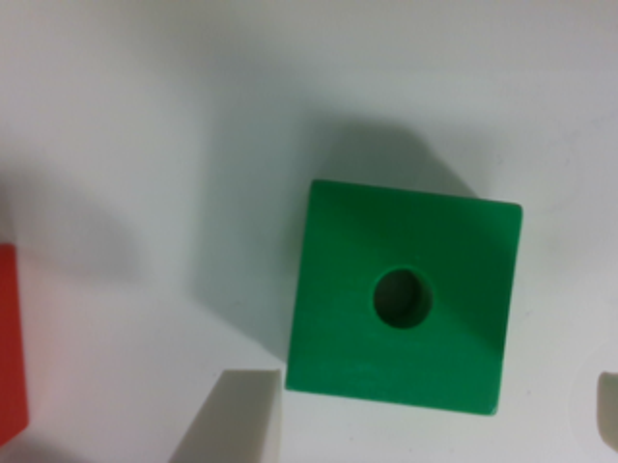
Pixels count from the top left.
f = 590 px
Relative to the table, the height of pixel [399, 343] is 0.031 m.
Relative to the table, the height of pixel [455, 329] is 0.031 m.
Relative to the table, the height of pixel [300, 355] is 0.031 m.
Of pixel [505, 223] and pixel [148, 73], pixel [148, 73] is lower.
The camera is 0.195 m above the table.
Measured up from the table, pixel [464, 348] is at 0.031 m.
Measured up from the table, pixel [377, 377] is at 0.031 m.
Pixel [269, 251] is 0.000 m above the table.
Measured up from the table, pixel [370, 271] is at 0.031 m.
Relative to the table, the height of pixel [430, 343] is 0.031 m.
